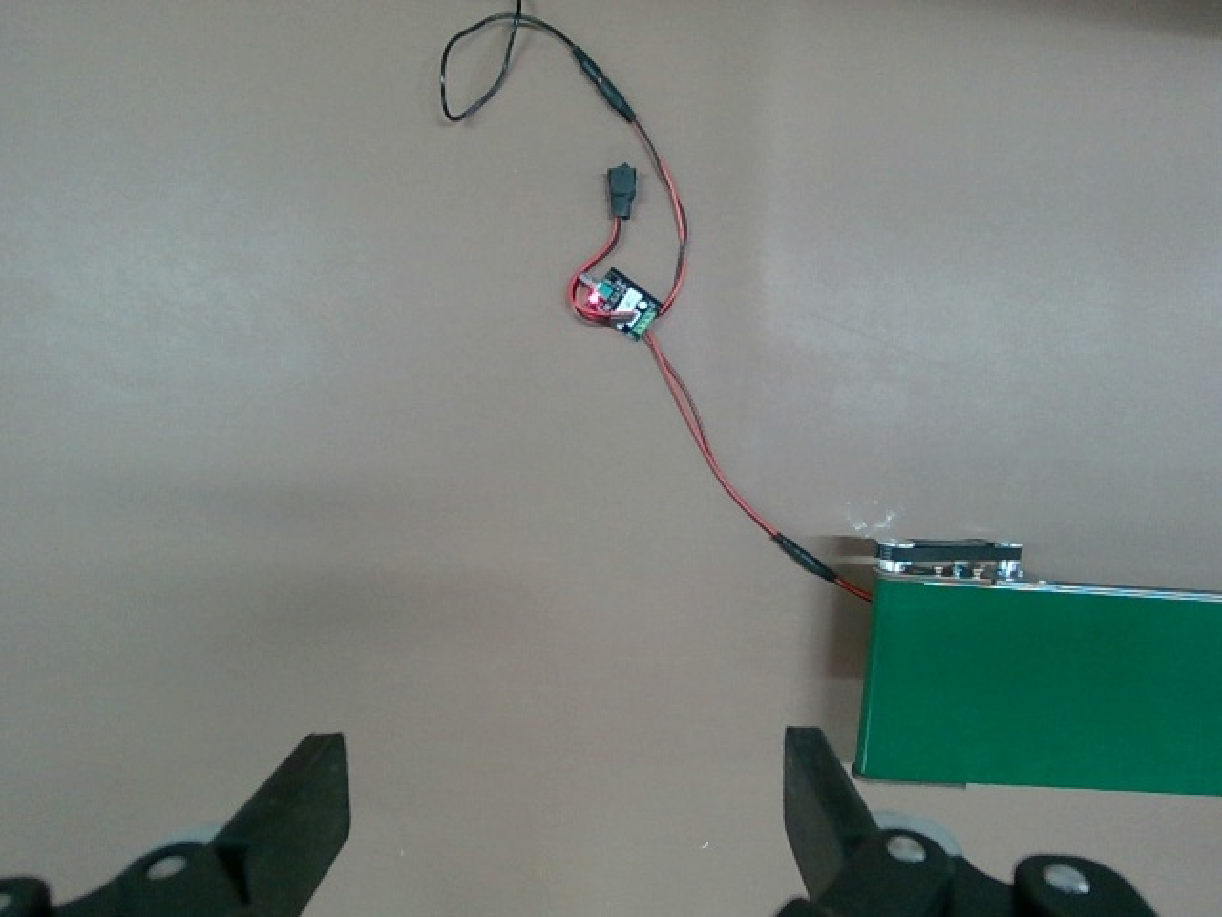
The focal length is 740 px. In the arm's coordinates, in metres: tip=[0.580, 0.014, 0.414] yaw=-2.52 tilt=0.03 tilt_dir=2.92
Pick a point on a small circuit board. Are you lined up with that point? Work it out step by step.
Small circuit board: pixel (627, 304)
Going straight down, the gripper lands at: (595, 488)
Gap right in the picture: about 0.028 m
Gap up in the picture: about 0.141 m
Picture right, in the arm's axes = (cos(yaw), sin(yaw)) = (cos(-2.52), sin(-2.52)) = (-0.813, -0.582)
Picture up, in the arm's axes = (-sin(yaw), cos(yaw)) = (0.582, -0.813)
Move = gap right * picture right + gap up * picture up = 0.028 * (-0.813, -0.582) + 0.141 * (0.582, -0.813) = (0.059, -0.131) m
Goal = tip + move = (0.580, 0.014) + (0.059, -0.131) = (0.639, -0.117) m
Length of the move = sqrt(0.059^2 + (-0.131)^2) = 0.144 m
Lined up (within 0.02 m)? 0.144 >= 0.02, so no
